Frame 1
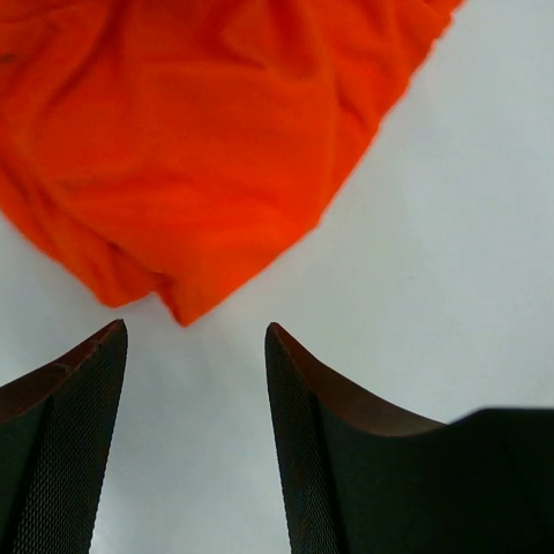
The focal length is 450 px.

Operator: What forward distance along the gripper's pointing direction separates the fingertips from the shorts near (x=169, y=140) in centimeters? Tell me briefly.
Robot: Around 11.0 cm forward.
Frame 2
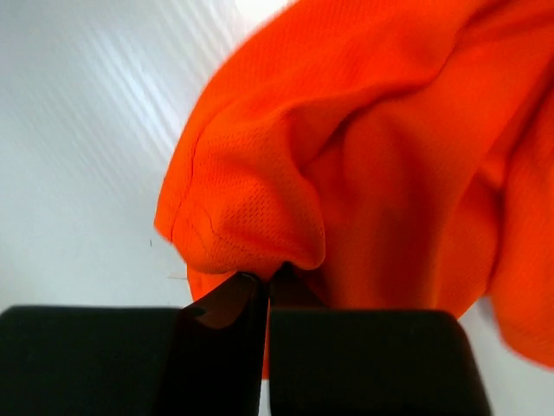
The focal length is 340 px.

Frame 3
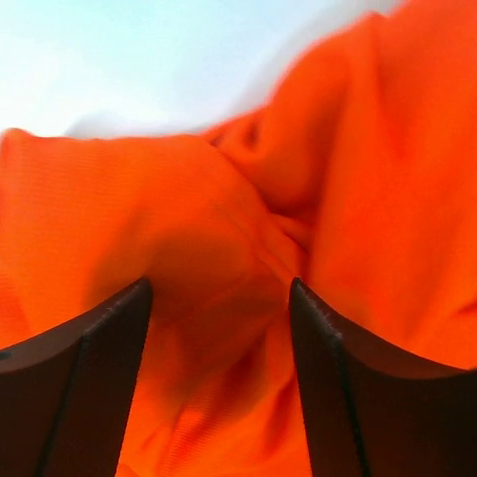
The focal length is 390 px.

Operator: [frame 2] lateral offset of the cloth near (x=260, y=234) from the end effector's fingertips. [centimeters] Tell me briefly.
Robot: Probably 0.2 cm to the left.
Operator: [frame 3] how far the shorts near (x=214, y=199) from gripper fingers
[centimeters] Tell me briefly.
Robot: 3.4 cm.
